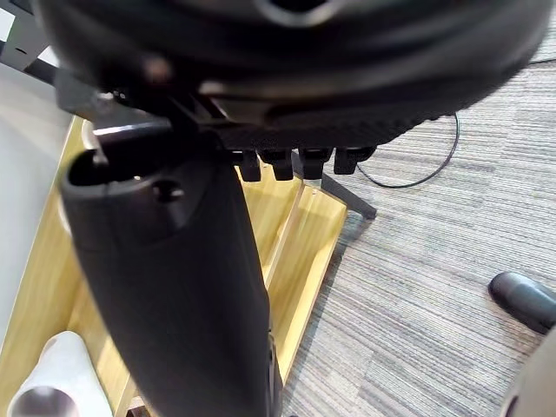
**Question:** Find which of the point at (475,347) and the point at (62,290) lies farther from the camera.
**Answer:** point at (475,347)

**Question:** Find which of the point at (353,241) and the point at (128,349) lies farther from the camera.
**Answer:** point at (353,241)

**Question:** Find which of the point at (393,238) and the point at (513,267) lies farther from the camera.
**Answer:** point at (393,238)

**Question:** Please estimate how far the point at (475,347) lies from the point at (128,349). Measure in inches.
**Answer:** 23.4

**Question:** I want to know how far the point at (332,295) is from the camera. Measure in inches.
**Answer:** 25.0

